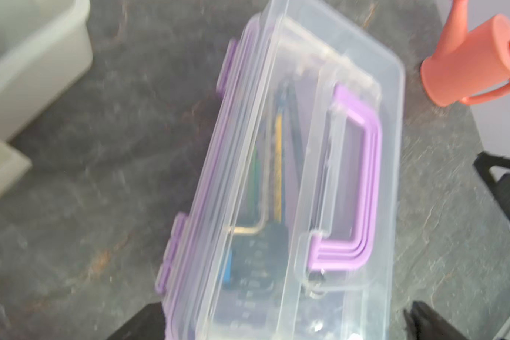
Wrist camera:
Q: My fingers vs the purple handle seen at (334, 255): how far apart, left to right?
1: left: 4cm 2: right: 4cm
A: 2
Q: The purple handle seen at (334, 255) — how far ahead of the fingertips along the approach axis?
1: 14cm 2: 7cm
A: 2
